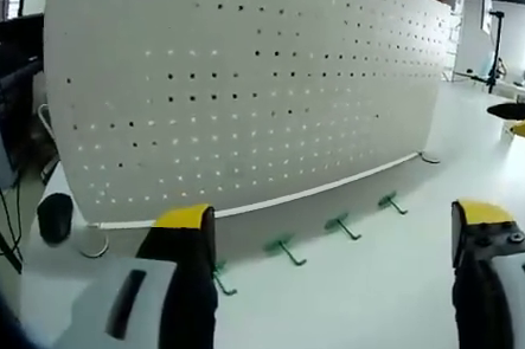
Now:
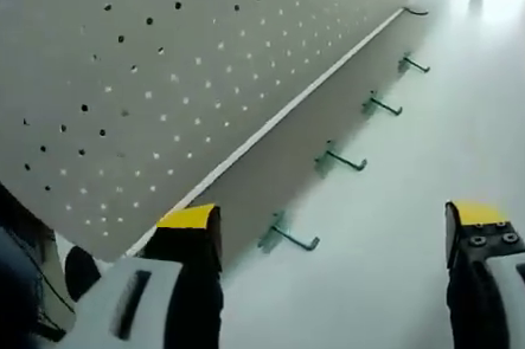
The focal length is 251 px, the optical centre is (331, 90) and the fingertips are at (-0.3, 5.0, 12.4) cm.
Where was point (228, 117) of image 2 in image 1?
[222, 185]
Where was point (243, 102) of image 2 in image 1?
[237, 181]
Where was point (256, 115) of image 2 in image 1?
[244, 195]
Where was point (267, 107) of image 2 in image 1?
[254, 193]
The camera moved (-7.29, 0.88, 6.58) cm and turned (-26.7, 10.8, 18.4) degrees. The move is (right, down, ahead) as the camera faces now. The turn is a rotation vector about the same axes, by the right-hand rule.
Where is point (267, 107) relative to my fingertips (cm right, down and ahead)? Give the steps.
In image 1: (254, 193)
Lens distortion: large, but it mostly cancels out here
Corrected for the turn = (254, 193) rotated by (26.7, -10.8, -18.4) degrees = (227, 100)
Parallax in x = 227 − 267 = -40 px
Pixels from centre = 227 − 331 = -104 px
Depth = (focal length × move right − pixels from centre × move ahead) / parallax = (251 × (-7.29) − (-104) × 6.58) / (-40) = (-1829.79 − (-684.32)) / (-40) = -1145.47 / (-40) = 28.6 cm
Right of the camera ≈ -7.4 cm
Down from the camera ≈ 1.9 cm
Offset = (right, down, depth) − fingertips = (-7.4, 1.9, 28.6) − (-0.3, 5.0, 12.4) = (-7.1, -3.1, 16.2) cm
Would the fingertips close on that exact spot? no
